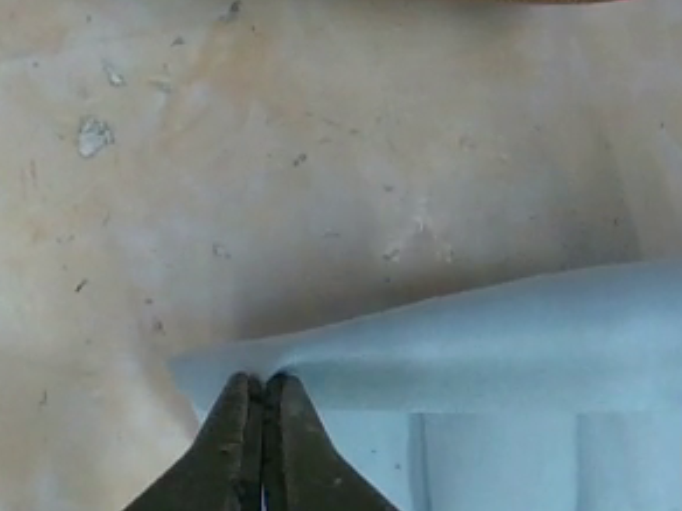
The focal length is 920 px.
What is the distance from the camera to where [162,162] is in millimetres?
208

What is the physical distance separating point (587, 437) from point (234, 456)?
143mm

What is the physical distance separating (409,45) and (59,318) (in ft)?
0.345

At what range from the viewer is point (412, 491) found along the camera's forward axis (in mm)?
218

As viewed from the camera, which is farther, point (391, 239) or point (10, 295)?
point (391, 239)

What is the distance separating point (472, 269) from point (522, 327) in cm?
7.1

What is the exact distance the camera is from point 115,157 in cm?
20.6

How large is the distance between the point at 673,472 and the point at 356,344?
126 mm

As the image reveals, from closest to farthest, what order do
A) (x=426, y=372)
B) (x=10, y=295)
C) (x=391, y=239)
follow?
(x=426, y=372)
(x=10, y=295)
(x=391, y=239)

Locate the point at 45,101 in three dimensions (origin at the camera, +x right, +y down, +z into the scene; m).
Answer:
(-0.067, -0.035, 0.202)

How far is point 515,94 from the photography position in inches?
9.05

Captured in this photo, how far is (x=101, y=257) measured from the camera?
0.205 m

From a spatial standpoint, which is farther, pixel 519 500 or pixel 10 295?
pixel 519 500

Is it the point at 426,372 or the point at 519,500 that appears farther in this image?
the point at 519,500

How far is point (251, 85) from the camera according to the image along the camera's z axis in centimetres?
21.4

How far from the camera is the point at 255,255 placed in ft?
0.700

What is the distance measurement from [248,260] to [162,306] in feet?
0.075

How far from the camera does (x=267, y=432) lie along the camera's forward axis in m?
0.118

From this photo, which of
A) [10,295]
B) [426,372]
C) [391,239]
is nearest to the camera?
[426,372]

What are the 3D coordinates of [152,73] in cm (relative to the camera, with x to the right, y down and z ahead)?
(-4.3, -4.2, 20.8)

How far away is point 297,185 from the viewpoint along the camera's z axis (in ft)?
0.709

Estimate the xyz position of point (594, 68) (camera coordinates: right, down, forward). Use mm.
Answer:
(63, -47, 235)

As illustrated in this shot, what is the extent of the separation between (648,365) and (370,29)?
0.104 metres
